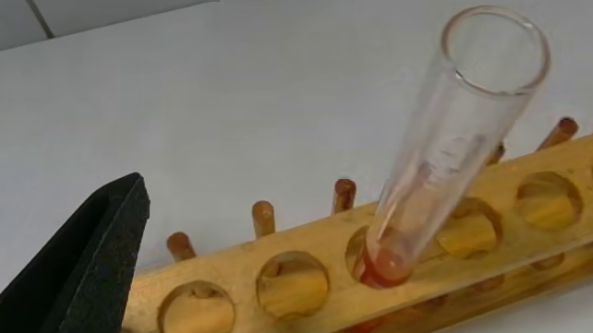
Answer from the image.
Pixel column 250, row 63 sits 13.6 inches from the camera.
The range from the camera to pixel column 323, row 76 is 13.4 inches.
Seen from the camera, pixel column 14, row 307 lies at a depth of 3.3 inches.
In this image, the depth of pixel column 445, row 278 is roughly 7.3 inches.
